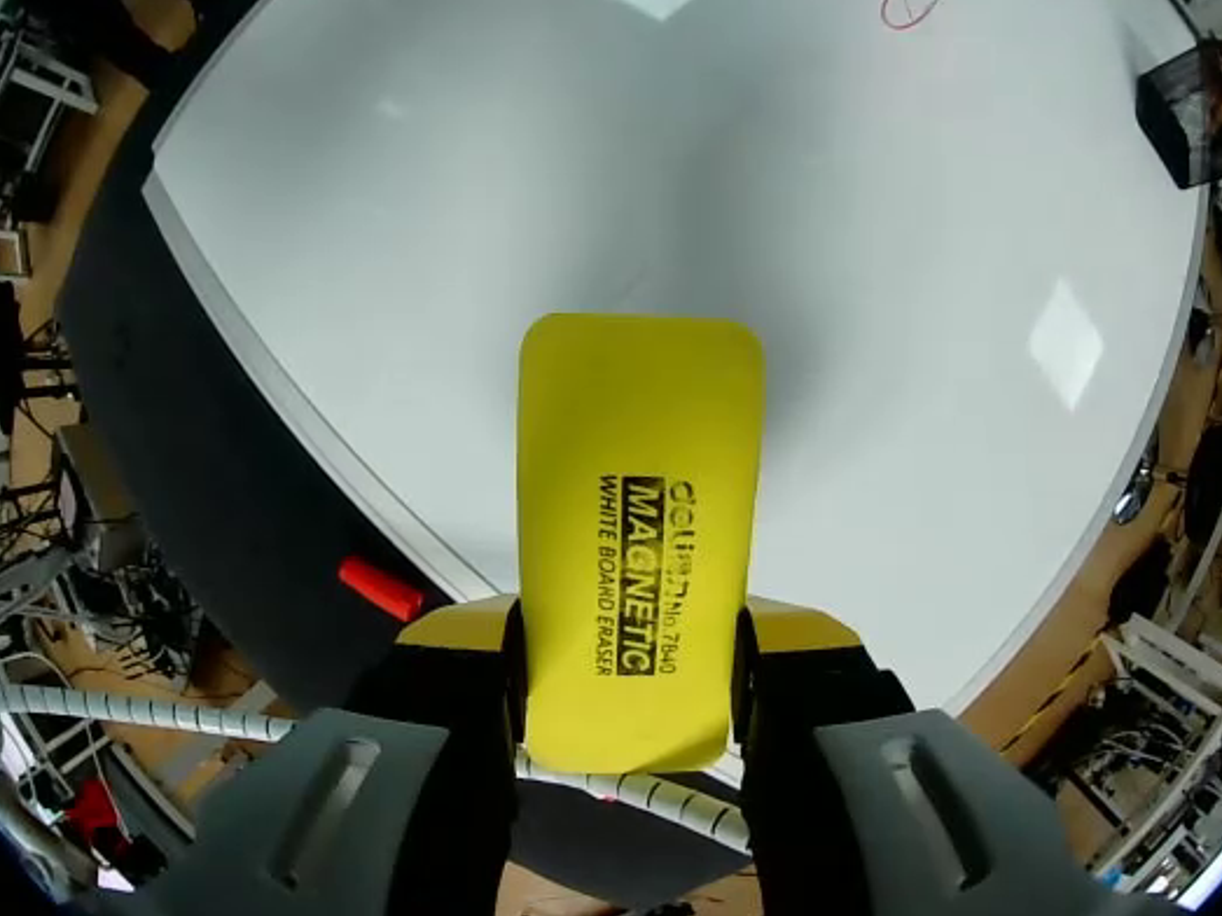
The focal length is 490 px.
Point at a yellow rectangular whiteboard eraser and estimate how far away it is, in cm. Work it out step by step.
Pixel: (641, 407)
Edge pixels: (519, 544), (748, 544)
Apparent size = 748 - 519 = 229 px
True size: about 4.3 cm
Depth = focal length * true size / apparent size = 490 * 4.3 / 229 = 9.2 cm
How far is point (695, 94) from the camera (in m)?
0.169
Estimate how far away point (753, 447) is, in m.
0.088
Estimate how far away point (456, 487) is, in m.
0.179
